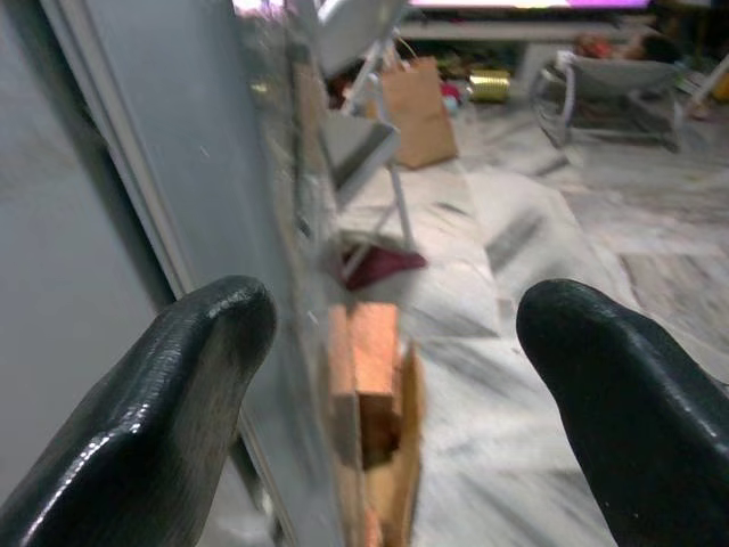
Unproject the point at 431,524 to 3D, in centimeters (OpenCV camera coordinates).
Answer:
(10.2, 42.2, 76.8)

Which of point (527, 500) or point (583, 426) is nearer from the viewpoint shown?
point (583, 426)

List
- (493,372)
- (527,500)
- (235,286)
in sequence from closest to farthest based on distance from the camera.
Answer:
(235,286)
(527,500)
(493,372)

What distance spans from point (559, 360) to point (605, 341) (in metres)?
0.016

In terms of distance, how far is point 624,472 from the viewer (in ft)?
0.230

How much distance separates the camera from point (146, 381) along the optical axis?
2.44 inches

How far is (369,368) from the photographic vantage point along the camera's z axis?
2.526 ft

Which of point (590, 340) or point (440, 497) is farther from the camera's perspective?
point (440, 497)

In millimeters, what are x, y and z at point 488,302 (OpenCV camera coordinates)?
(289, 75, 1135)

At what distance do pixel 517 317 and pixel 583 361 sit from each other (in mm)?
24

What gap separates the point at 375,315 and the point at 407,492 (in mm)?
304

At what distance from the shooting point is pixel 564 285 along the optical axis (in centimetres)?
9.1

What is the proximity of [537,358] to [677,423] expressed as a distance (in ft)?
0.126

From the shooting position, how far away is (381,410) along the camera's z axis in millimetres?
763

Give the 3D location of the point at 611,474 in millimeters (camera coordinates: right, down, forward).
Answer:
(38, 32, 73)

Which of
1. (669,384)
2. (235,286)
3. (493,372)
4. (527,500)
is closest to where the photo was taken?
(669,384)

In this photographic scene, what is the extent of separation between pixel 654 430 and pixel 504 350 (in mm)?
1006

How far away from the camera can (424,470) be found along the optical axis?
0.834 metres

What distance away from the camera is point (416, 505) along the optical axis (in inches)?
31.09

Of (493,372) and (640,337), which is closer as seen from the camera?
(640,337)

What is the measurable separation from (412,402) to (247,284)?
83.7 centimetres

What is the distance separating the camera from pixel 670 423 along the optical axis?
61mm

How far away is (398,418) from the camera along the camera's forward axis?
2.591 feet
